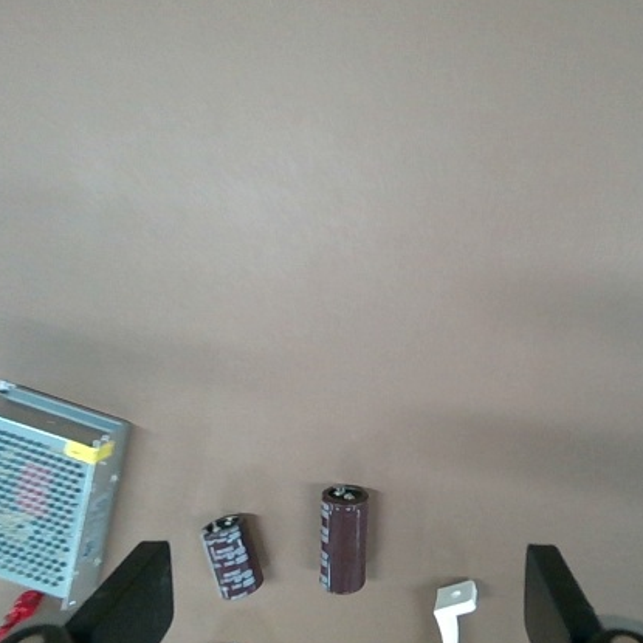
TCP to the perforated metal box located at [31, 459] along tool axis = 207 mm
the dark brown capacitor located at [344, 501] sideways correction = left 16 mm
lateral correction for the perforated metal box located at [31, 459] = left
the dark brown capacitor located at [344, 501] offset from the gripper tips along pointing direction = 205 mm
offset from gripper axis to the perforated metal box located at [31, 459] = left 212 mm / down 25 mm
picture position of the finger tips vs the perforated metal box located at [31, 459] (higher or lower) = lower
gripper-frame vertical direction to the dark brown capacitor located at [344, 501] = down
